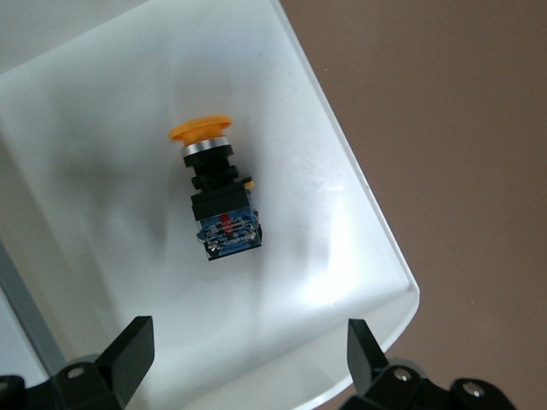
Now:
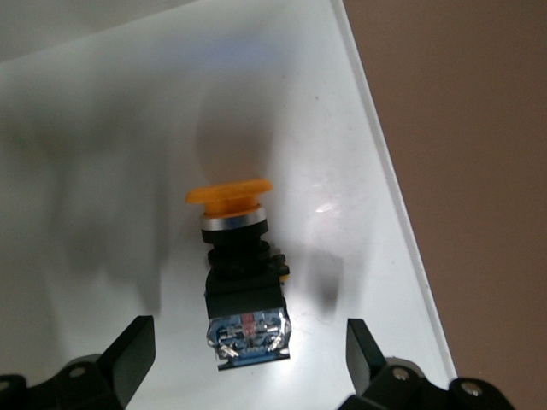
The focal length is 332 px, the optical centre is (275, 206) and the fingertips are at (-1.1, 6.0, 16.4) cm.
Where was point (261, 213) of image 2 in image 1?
[225, 139]
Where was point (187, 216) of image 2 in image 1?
[175, 157]
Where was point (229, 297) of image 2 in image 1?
[208, 202]
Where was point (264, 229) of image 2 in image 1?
[229, 152]
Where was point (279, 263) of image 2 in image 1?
[245, 177]
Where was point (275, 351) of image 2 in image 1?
[249, 241]
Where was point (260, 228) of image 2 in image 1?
[225, 151]
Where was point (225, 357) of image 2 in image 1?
[213, 251]
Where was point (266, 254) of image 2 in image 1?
[232, 169]
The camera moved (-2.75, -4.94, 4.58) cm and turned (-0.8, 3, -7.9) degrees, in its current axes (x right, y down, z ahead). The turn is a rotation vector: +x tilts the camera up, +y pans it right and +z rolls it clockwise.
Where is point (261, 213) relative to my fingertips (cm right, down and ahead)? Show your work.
Same point in image 1: (225, 139)
Lens distortion: small
Corrected for the turn = (225, 139) rotated by (0.8, -3, 7.9) degrees = (217, 126)
Parallax in y = 126 - 213 = -87 px
Pixels from centre = 126 - 206 = -80 px
Depth = (focal length · move down - pixels from centre · move ahead) / parallax = (332 · (-4.94) - (-80) · 4.58) / (-87) = (-1640.08 - (-366.4)) / (-87) = -1273.68 / (-87) = 14.6 cm
Right of the camera = (x - centre x) · depth / focal length = (261 - 275) · 14.6 / 332 = -0.6 cm
Down from the camera = (y - centre y) · depth / focal length = (213 - 206) · 14.6 / 332 = 0.3 cm
Offset = (right, down, depth) - fingertips = (-0.6, 0.3, 14.6) - (-1.1, 6.0, 16.4) = (0.5, -5.7, -1.8) cm
Between the fingers? no
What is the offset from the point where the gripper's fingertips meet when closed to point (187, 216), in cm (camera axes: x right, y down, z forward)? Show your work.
Same point in image 1: (175, 157)
Lens distortion: small
Corrected for the turn = (175, 157) rotated by (0.8, -3, 7.9) degrees = (164, 137)
Parallax in y = 137 - 216 = -79 px
Pixels from centre = 137 - 206 = -69 px
Depth = (focal length · move down - pixels from centre · move ahead) / parallax = (332 · (-4.94) - (-69) · 4.58) / (-79) = (-1640.08 - (-316.02)) / (-79) = -1324.06 / (-79) = 16.8 cm
Right of the camera = (x - centre x) · depth / focal length = (187 - 275) · 16.8 / 332 = -4.5 cm
Down from the camera = (y - centre y) · depth / focal length = (216 - 206) · 16.8 / 332 = 0.5 cm
Offset = (right, down, depth) - fingertips = (-4.5, 0.5, 16.8) - (-1.1, 6.0, 16.4) = (-3.4, -5.5, 0.4) cm
Between the fingers? no
